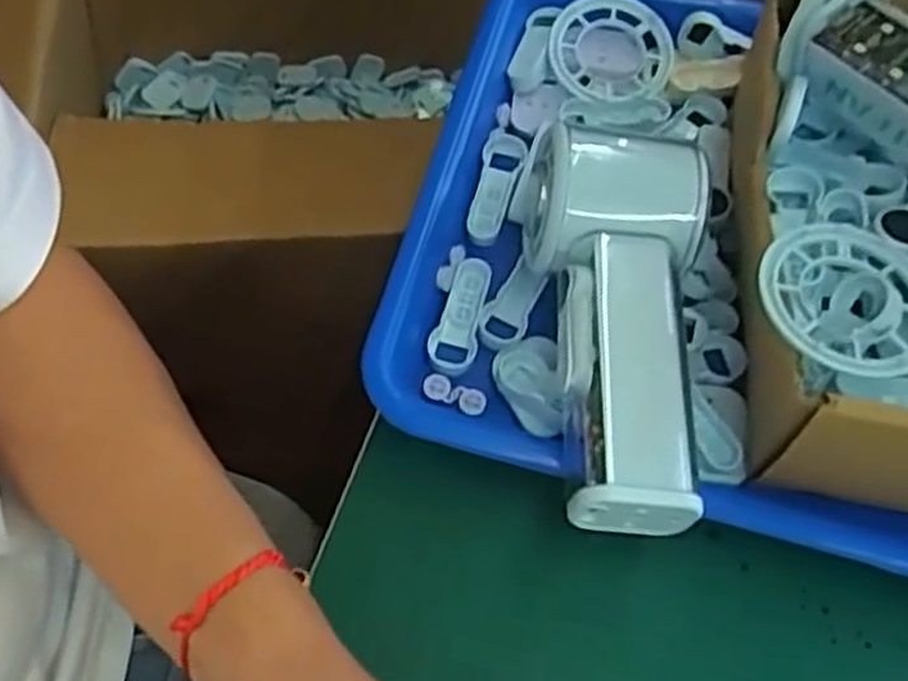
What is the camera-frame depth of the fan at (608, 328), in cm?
31.7
